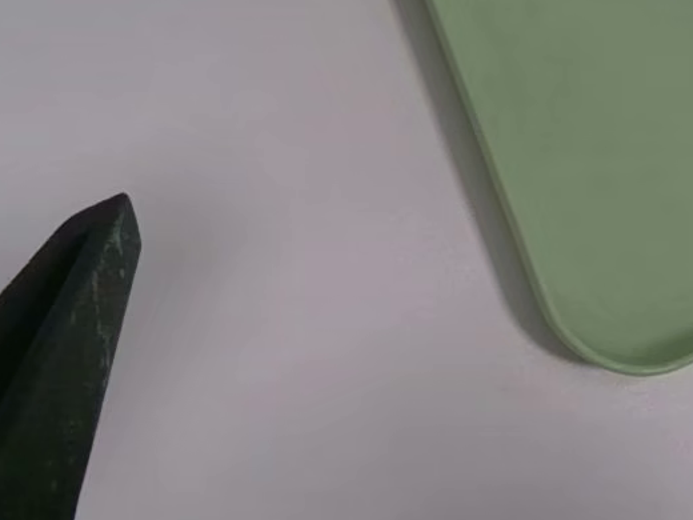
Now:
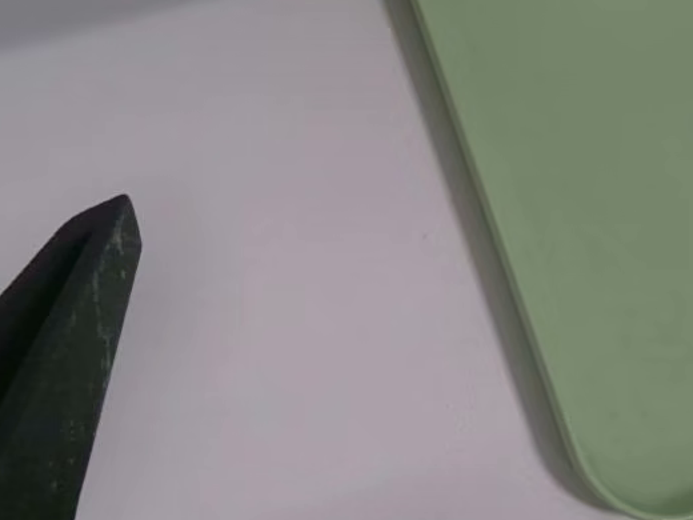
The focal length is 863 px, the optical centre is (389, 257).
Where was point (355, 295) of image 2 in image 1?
[303, 147]
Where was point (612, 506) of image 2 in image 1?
[588, 359]
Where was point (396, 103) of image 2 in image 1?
out of view
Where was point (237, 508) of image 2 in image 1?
[188, 381]
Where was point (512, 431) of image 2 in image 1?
[480, 286]
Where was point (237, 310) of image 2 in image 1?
[174, 169]
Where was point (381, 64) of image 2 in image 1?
out of view
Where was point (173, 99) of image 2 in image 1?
out of view
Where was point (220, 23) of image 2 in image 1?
out of view
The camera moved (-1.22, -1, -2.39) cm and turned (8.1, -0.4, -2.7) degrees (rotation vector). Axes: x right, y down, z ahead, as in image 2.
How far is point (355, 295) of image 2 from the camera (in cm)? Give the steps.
Match in image 1: (303, 147)
Lens distortion: small
With the camera's turn undone = (303, 147) rotated by (-8.1, 0.4, 2.7) degrees = (312, 266)
Parallax in x = 312 - 355 = -43 px
Pixels from centre = 312 - 389 = -77 px
Depth = (focal length · move right - pixels from centre · move ahead) / parallax = (863 · (-1.22) - (-77) · (-2.39)) / (-43) = (-1052.86 - 184.03) / (-43) = -1236.89 / (-43) = 28.8 cm
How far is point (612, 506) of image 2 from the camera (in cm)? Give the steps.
Match in image 1: (588, 359)
Lens distortion: small
With the camera's turn undone = (588, 359) rotated by (-8.1, 0.4, 2.7) degrees = (592, 496)
Parallax in x = 592 - 612 = -20 px
Pixels from centre = 592 - 389 = 203 px
Depth = (focal length · move right - pixels from centre · move ahead) / parallax = (863 · (-1.22) - 203 · (-2.39)) / (-20) = (-1052.86 - (-485.17)) / (-20) = -567.69 / (-20) = 28.4 cm
